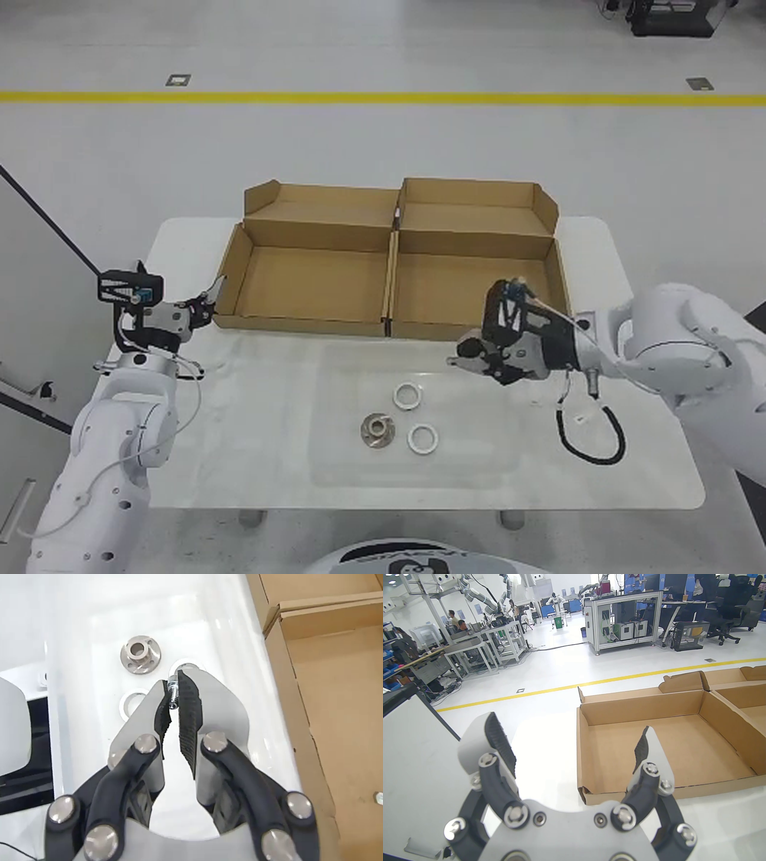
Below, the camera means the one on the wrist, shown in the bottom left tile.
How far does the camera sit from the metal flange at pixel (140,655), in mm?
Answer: About 305 mm.
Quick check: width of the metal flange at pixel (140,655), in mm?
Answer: Around 54 mm across.
